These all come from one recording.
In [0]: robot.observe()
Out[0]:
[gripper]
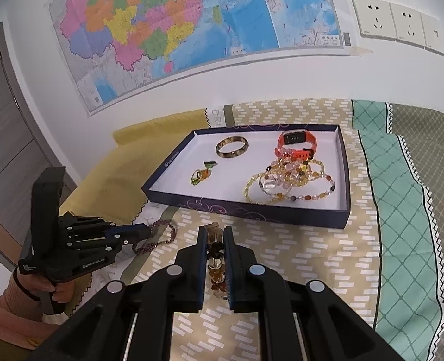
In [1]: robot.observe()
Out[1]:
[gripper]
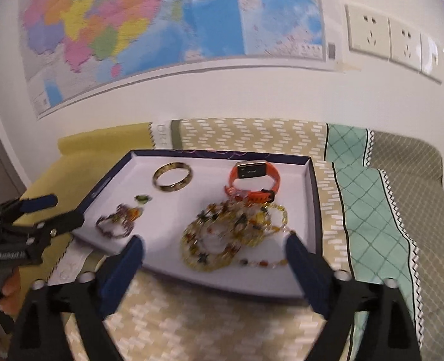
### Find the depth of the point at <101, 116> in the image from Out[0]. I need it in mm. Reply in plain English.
The point at <101, 116> in the image from Out[0] sits 652 mm from the camera.

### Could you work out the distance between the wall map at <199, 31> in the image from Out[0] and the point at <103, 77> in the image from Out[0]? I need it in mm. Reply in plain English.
Going straight from the wall map at <199, 31> in the image from Out[0] to the point at <103, 77> in the image from Out[0] covers 397 mm.

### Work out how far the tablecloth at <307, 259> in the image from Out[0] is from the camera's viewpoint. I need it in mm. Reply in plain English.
Seen from the camera, the tablecloth at <307, 259> in the image from Out[0] lies at a depth of 173 mm.

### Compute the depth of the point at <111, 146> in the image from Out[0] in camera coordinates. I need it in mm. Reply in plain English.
The distance between the lens and the point at <111, 146> in the image from Out[0] is 768 mm.

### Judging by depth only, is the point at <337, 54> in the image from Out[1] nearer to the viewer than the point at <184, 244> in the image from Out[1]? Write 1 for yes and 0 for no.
0

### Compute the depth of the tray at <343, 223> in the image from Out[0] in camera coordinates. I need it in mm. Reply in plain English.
Along the camera's viewing axis, the tray at <343, 223> in the image from Out[0] is 175 mm out.

